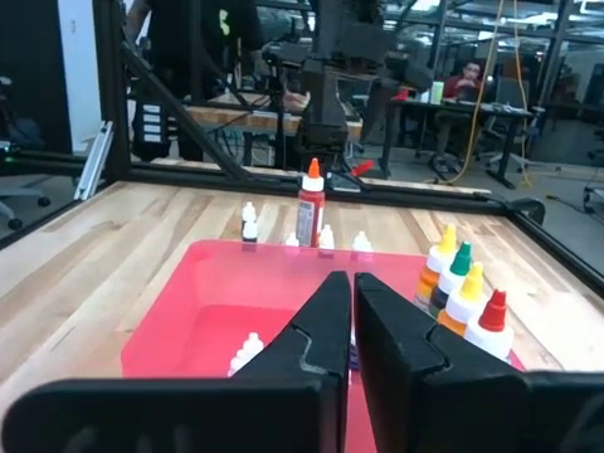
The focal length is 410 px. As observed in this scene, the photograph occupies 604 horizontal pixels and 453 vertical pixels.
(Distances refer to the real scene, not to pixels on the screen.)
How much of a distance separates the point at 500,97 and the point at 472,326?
4.519m

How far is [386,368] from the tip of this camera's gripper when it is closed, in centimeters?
3.7

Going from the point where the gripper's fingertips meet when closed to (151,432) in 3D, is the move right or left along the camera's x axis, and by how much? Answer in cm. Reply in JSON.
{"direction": "left", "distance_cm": 2.9}

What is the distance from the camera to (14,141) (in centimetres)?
82.4

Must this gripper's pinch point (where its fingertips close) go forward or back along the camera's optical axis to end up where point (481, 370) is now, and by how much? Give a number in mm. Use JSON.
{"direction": "back", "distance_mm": 52}

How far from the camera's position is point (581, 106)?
4.088 meters

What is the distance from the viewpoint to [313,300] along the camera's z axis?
0.288ft

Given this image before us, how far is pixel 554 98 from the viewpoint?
4141 millimetres

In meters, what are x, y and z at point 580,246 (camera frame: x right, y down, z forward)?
(2.076, 0.145, 2.932)

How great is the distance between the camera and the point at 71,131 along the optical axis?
3309 mm

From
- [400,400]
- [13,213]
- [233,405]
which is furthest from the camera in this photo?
[13,213]

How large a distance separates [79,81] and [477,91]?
3.552 meters

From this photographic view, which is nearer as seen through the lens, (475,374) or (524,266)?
(475,374)

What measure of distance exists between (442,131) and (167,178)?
384.7cm

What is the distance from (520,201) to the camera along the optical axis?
0.758m

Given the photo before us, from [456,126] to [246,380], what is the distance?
4677mm

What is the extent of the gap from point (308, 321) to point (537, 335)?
420mm

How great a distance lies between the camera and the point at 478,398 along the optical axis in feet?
0.132

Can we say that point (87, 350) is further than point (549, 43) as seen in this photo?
No

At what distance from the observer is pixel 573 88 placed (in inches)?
160.13

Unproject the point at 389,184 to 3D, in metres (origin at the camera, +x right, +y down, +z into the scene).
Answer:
(0.184, -0.088, 0.850)

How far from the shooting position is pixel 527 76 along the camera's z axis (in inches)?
159.91

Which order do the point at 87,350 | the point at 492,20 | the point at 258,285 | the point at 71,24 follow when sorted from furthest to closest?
the point at 492,20 → the point at 71,24 → the point at 258,285 → the point at 87,350

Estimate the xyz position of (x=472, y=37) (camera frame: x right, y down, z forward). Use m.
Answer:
(1.687, -1.872, 3.945)

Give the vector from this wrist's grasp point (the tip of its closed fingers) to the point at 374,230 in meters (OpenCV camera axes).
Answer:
(0.098, -0.012, 0.531)

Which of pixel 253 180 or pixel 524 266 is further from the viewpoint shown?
pixel 253 180

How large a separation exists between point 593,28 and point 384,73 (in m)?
4.716
